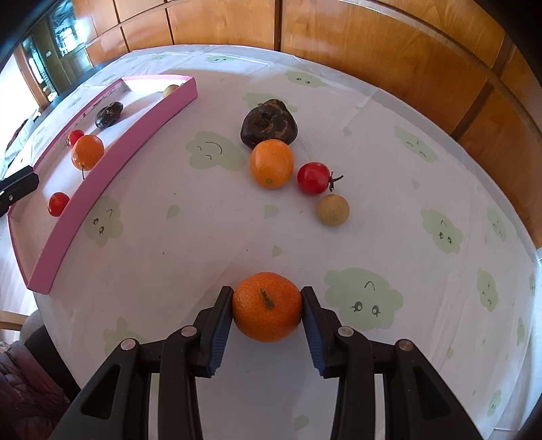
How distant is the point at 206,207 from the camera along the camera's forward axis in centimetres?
15.5

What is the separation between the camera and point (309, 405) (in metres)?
0.103

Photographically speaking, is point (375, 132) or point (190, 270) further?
point (375, 132)

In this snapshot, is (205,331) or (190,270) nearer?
(205,331)

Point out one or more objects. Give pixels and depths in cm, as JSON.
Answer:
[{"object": "tablecloth", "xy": [203, 237], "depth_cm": 14.6}]

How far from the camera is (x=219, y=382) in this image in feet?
0.355

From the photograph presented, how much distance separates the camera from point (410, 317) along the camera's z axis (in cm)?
12.5

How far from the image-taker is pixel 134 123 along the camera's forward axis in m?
0.152

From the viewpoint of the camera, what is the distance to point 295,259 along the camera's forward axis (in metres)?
0.142

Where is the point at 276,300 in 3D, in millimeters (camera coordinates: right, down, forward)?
(4, 30, 93)

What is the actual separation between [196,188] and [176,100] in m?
0.128

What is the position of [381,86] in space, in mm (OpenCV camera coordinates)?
(201, -264, 253)

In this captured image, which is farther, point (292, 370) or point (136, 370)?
point (292, 370)

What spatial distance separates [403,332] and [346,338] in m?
0.095

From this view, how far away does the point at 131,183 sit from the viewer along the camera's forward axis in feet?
0.532

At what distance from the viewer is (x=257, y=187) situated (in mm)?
163

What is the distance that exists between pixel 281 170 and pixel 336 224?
5.5 cm
